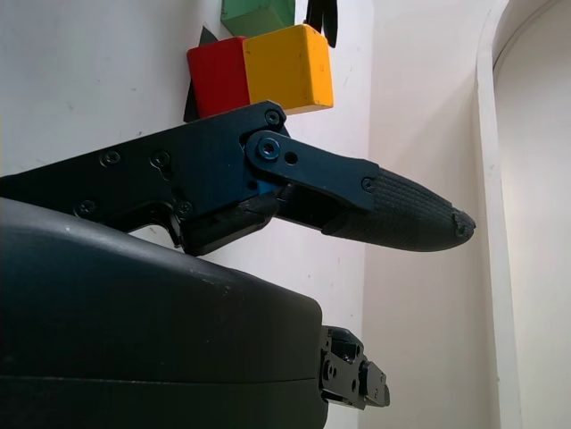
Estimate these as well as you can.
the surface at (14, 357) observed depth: 0.045 m
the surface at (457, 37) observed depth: 0.643 m
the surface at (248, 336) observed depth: 0.072 m
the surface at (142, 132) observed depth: 0.206 m
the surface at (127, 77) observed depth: 0.197 m
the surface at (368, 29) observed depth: 0.686 m
